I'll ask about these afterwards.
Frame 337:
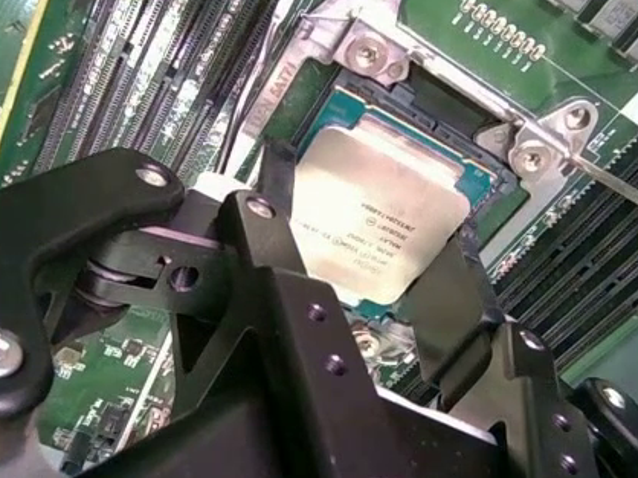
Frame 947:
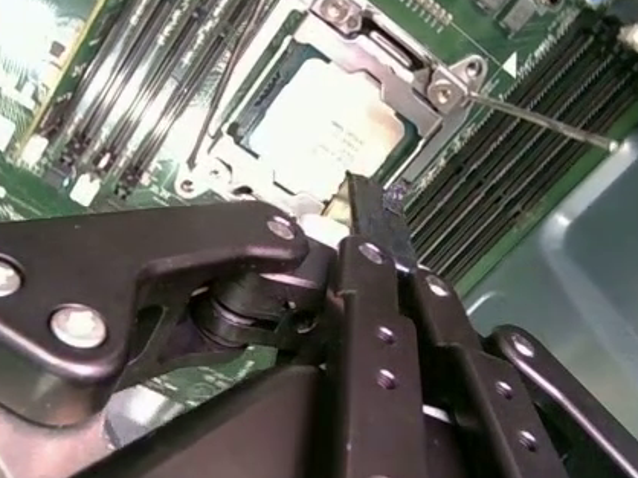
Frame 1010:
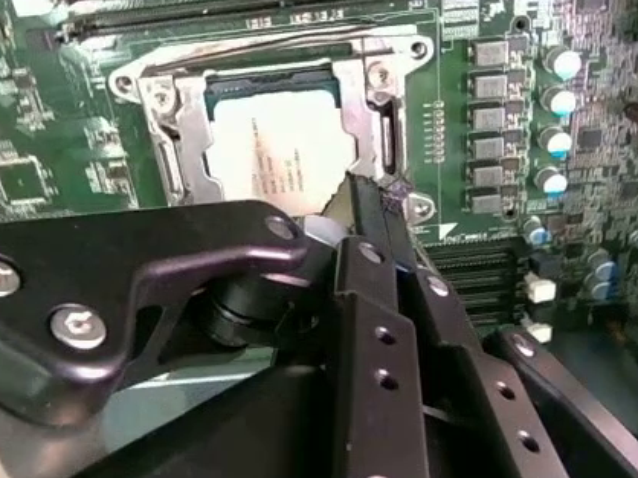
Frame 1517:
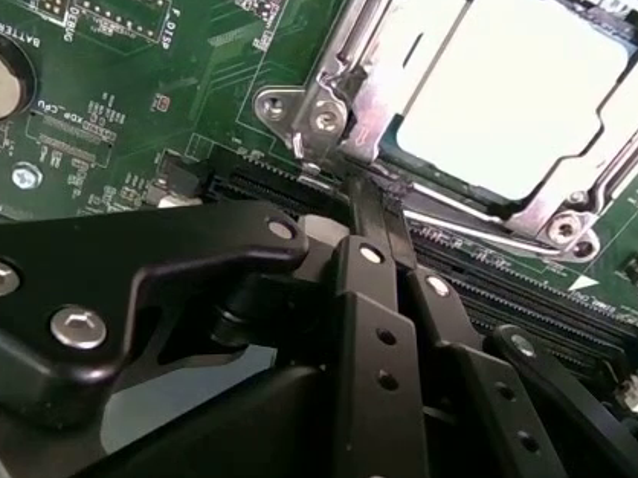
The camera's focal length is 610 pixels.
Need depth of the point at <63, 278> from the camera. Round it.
approximately 3 inches
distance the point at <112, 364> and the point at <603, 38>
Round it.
approximately 5 inches
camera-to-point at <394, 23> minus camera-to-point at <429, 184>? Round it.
approximately -1 inch
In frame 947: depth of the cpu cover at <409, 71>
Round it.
approximately 8 inches
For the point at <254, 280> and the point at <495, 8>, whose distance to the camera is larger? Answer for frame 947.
the point at <495, 8>
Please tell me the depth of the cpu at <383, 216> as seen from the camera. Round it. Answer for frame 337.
approximately 6 inches
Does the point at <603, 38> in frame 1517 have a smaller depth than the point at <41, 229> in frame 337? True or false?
false
